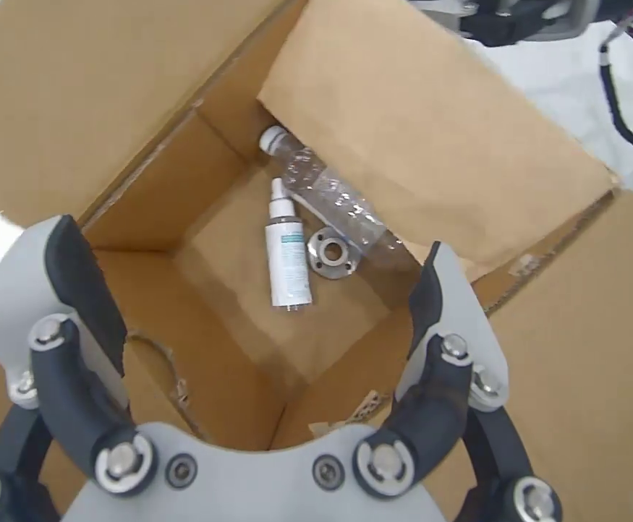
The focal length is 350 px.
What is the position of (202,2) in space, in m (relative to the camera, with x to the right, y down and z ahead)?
(-0.073, -0.170, 0.201)

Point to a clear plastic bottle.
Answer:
(331, 197)

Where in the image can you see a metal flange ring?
(331,252)

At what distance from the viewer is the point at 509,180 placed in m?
0.230

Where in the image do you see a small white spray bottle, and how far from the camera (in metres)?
(287,255), 0.348 metres

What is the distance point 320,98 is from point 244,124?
0.080 m

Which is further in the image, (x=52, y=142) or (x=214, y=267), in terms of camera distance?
(x=214, y=267)

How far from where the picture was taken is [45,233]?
0.267ft

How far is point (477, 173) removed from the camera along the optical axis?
0.776 feet

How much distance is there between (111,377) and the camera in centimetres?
8.0

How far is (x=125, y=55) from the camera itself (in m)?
0.197

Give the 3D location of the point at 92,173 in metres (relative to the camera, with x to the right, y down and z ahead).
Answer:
(-0.163, -0.064, 0.226)

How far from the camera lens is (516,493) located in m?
0.074

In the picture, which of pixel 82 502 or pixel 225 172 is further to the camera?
pixel 225 172

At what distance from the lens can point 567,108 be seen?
371mm

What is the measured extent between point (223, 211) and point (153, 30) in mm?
214

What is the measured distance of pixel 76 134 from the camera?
208 millimetres

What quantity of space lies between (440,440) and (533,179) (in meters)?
0.204

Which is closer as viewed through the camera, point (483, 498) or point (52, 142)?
point (483, 498)

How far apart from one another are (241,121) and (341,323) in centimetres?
23.0
